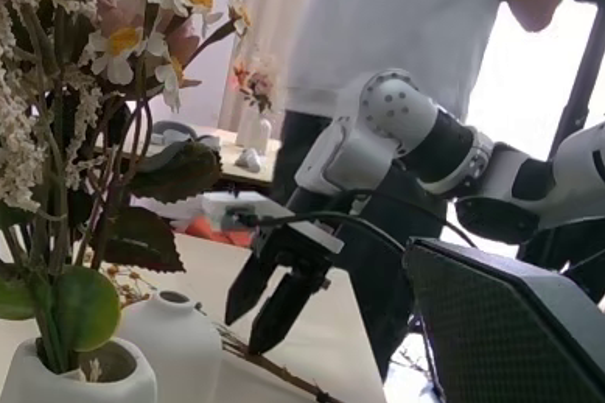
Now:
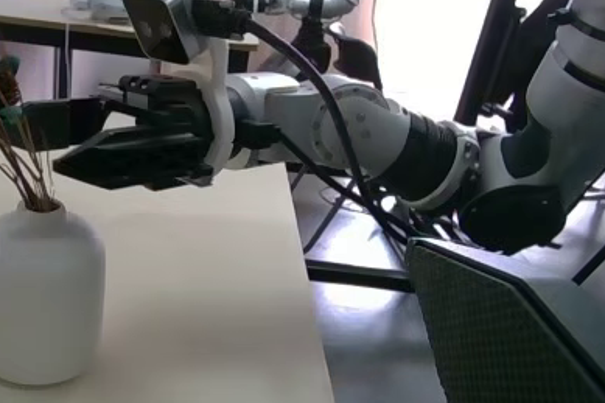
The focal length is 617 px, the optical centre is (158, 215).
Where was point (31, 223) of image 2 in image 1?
[172, 307]
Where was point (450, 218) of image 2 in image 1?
hidden
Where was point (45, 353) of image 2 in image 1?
out of view
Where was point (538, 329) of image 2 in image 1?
on the gripper
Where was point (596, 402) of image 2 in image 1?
on the gripper
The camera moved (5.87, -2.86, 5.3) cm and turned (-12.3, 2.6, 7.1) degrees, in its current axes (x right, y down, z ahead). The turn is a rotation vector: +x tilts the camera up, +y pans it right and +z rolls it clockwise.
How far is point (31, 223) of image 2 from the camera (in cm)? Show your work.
In image 1: (172, 307)
Lens distortion: small
With the camera's turn undone = (172, 307) rotated by (12.3, -2.6, -7.1) degrees = (147, 173)
Parallax in x = 147 - 31 = 116 px
Pixels from centre = 147 - 158 = -11 px
Depth = (focal length * move right - pixels from centre * move ahead) / parallax = (617 * 5.87 - (-11) * 5.3) / 116 = (3621.79 - (-58.3)) / 116 = 3680.09 / 116 = 31.7 cm
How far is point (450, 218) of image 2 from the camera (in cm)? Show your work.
In image 1: hidden, so can't triangulate
Depth ~ 42.5 cm
